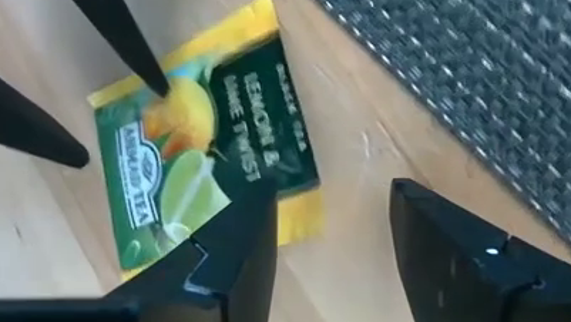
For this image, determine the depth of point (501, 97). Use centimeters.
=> Around 10.1 cm.
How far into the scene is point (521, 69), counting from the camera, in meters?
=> Around 0.099 m.
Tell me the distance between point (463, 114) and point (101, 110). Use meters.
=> Around 0.115 m.
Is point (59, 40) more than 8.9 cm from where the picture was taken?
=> Yes.
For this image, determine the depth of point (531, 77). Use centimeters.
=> Around 9.8 cm.
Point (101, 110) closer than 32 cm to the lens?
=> Yes.
